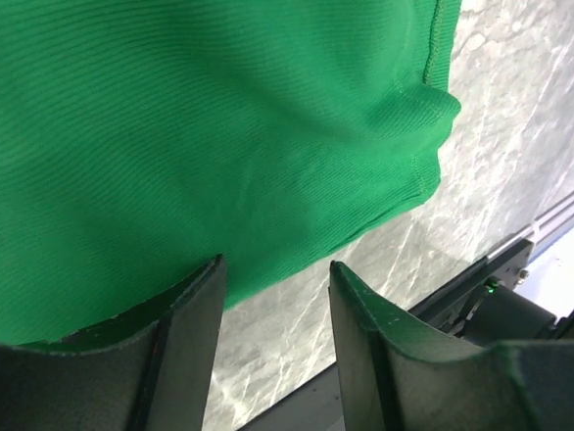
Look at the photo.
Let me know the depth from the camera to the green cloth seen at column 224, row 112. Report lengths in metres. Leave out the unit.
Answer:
0.122
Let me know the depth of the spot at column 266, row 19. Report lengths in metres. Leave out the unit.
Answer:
0.110
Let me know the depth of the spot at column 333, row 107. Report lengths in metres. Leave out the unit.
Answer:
0.141
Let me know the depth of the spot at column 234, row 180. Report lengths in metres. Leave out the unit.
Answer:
0.136
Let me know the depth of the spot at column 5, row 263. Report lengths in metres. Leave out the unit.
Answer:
0.100
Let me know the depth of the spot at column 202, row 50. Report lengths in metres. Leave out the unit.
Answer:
0.107
